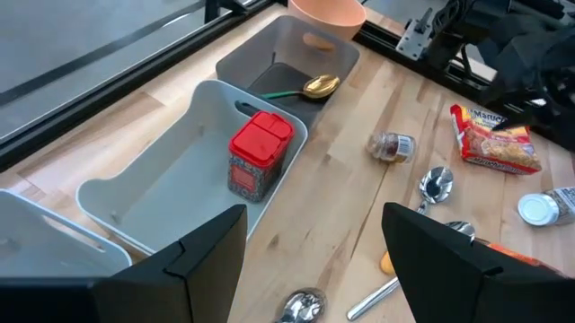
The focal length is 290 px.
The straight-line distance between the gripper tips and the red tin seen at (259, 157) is 6.9 in.
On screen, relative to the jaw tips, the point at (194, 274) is lower.
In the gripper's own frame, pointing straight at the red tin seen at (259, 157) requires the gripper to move down.
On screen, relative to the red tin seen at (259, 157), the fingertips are lower.
